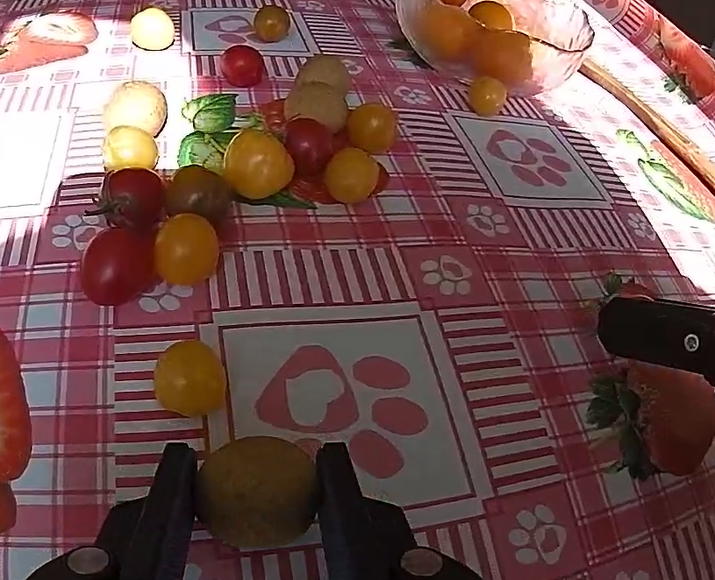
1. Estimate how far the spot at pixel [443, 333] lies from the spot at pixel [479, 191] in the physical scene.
approx. 0.081 m
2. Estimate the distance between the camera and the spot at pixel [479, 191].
approx. 0.227 m
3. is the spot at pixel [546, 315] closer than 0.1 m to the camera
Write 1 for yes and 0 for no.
0
